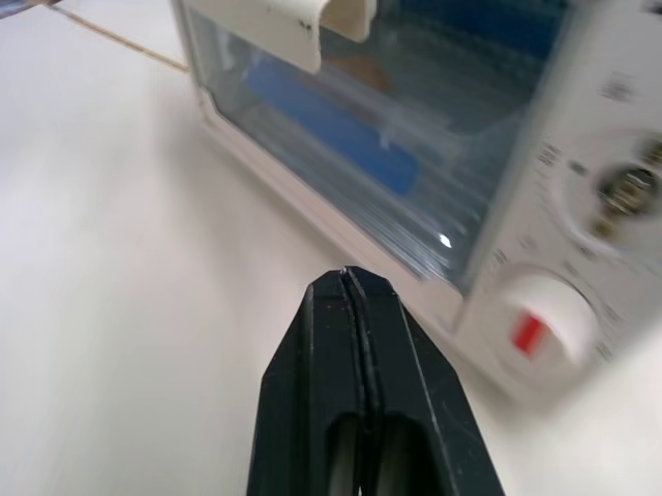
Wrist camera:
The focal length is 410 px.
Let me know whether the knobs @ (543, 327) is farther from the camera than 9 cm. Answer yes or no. Yes.
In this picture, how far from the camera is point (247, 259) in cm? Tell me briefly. 26.6 cm.
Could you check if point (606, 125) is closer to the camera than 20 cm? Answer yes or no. Yes.
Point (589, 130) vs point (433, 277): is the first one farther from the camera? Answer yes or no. No.
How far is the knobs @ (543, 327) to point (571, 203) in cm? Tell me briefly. Best guess: 4.4 cm.
